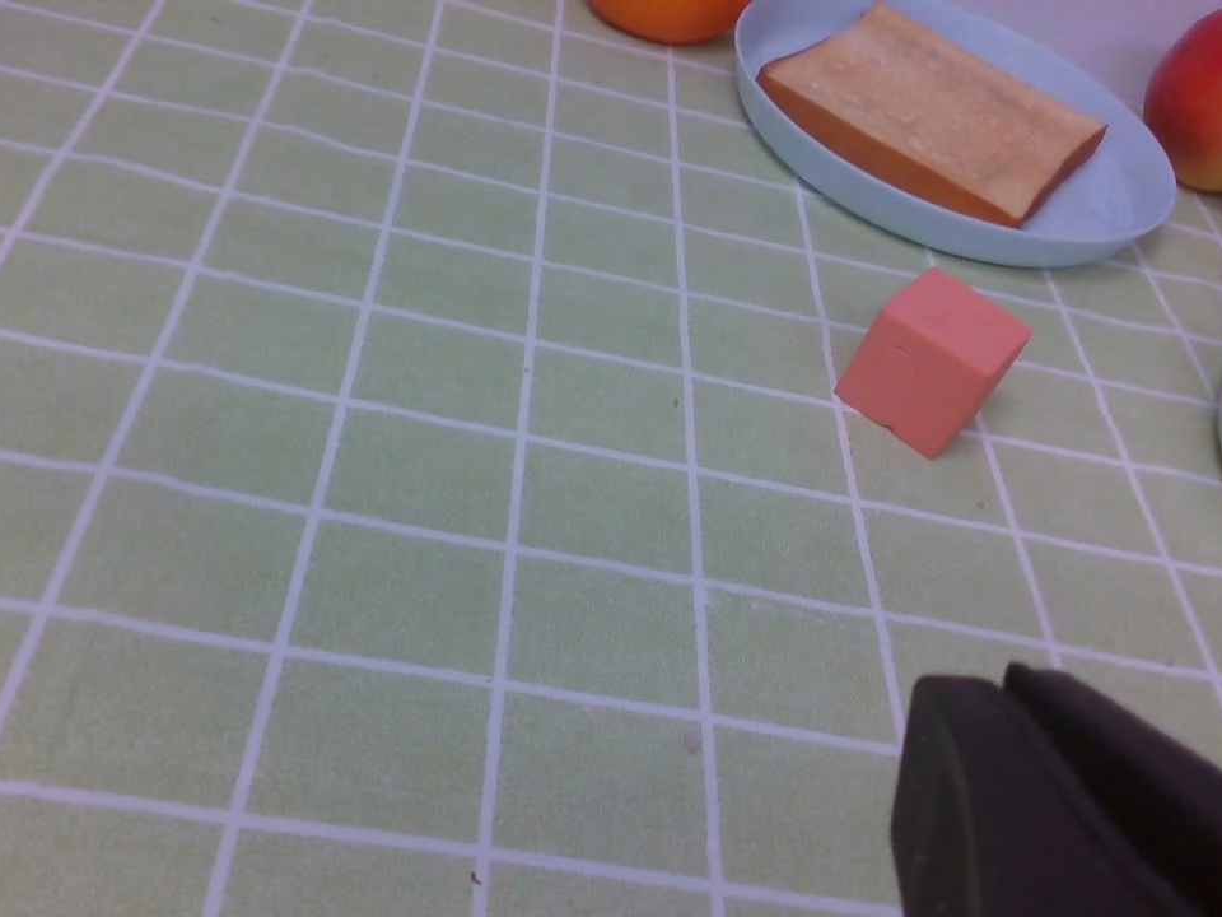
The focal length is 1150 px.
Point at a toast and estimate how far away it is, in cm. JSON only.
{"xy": [892, 97], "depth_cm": 44.9}
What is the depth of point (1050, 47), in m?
0.548
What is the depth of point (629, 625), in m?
0.281
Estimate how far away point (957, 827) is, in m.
0.098
